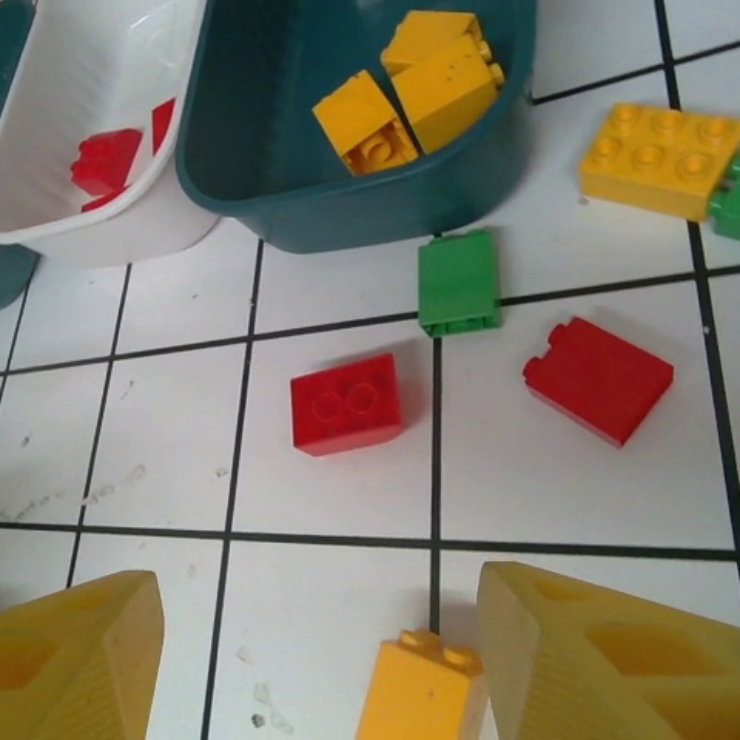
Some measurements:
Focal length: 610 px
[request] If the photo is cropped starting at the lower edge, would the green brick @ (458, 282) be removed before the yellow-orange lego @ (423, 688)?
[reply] no
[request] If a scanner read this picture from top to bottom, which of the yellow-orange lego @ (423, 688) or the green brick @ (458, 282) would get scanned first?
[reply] the green brick
